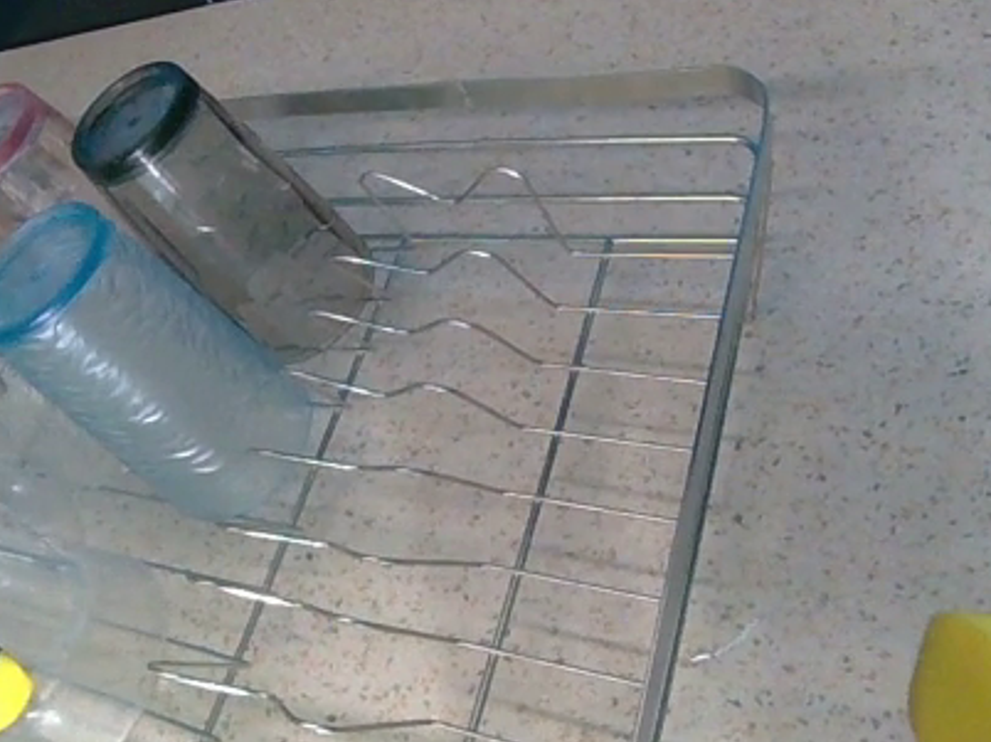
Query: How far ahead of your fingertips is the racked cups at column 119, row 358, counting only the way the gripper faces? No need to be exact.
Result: 10 inches
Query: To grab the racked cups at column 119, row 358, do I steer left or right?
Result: left
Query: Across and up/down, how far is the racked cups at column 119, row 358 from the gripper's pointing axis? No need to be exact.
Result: 4 inches to the left, 4 inches down
